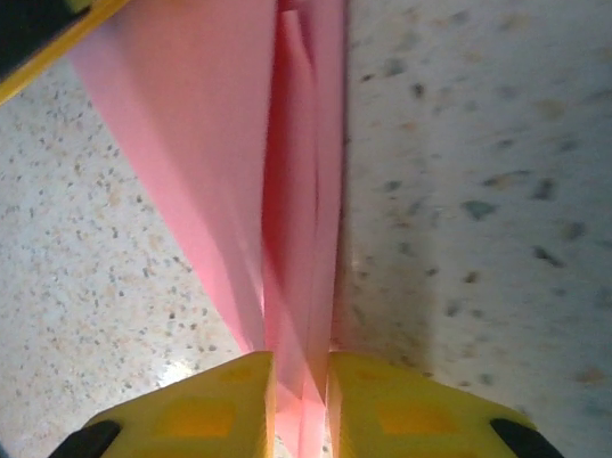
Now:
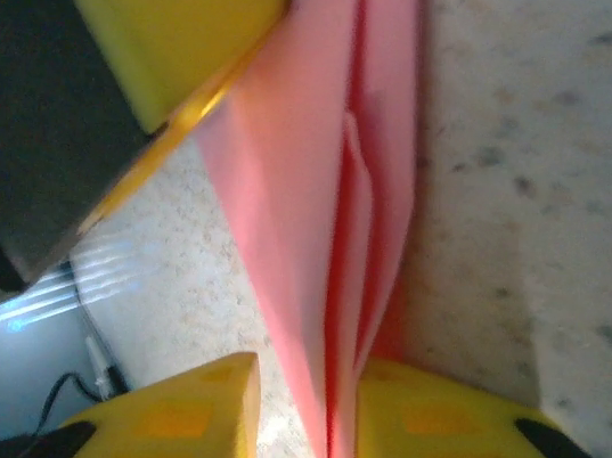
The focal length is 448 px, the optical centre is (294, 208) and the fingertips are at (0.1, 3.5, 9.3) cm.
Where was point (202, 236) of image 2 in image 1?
[72, 167]
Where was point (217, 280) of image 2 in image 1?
[87, 216]
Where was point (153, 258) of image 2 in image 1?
out of view
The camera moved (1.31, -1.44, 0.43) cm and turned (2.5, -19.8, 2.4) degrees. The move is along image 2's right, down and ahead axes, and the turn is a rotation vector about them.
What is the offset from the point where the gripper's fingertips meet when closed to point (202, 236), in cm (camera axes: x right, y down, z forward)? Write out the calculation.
In image 1: (72, 167)
Lens distortion: small
Without the rotation = (72, 167) rotated by (-2.5, 19.8, -2.4) degrees = (242, 195)
Disparity in y = 195 - 236 = -41 px
Pixels from centre = 195 - 208 = -13 px
Depth = (focal length * move down - pixels from centre * move ahead) / disparity = (448 * (-1.44) - (-13) * 0.43) / (-41) = (-645.12 - (-5.59)) / (-41) = -639.53 / (-41) = 15.6 cm
Right of the camera = (x - centre x) * depth / focal length = (202 - 294) * 15.6 / 448 = -3.2 cm
Down from the camera = (y - centre y) * depth / focal length = (236 - 208) * 15.6 / 448 = 1.0 cm
From the fingertips = (right, down, depth) - fingertips = (-3.2, 1.0, 15.6) - (0.1, 3.5, 9.3) = (-3.3, -2.5, 6.3) cm
Between the fingers? no
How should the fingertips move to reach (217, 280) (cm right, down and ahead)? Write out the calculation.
In image 1: (87, 216)
Lens distortion: small
Without the rotation = (87, 216) rotated by (-2.5, 19.8, -2.4) degrees = (255, 239)
Disparity in y = 239 - 280 = -41 px
Pixels from centre = 239 - 208 = 31 px
Depth = (focal length * move down - pixels from centre * move ahead) / disparity = (448 * (-1.44) - 31 * 0.43) / (-41) = (-645.12 - 13.33) / (-41) = -658.45 / (-41) = 16.1 cm
Right of the camera = (x - centre x) * depth / focal length = (217 - 294) * 16.1 / 448 = -2.8 cm
Down from the camera = (y - centre y) * depth / focal length = (280 - 208) * 16.1 / 448 = 2.6 cm
From the fingertips = (right, down, depth) - fingertips = (-2.8, 2.6, 16.1) - (0.1, 3.5, 9.3) = (-2.9, -0.9, 6.8) cm
Between the fingers? no
